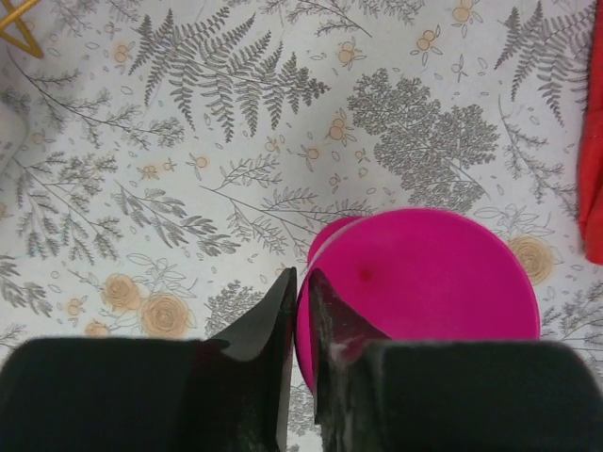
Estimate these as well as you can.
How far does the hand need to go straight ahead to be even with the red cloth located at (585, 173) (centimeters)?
12.9
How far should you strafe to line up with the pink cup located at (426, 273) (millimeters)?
right 53
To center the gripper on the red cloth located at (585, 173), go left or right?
right
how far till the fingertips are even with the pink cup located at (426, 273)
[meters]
0.006
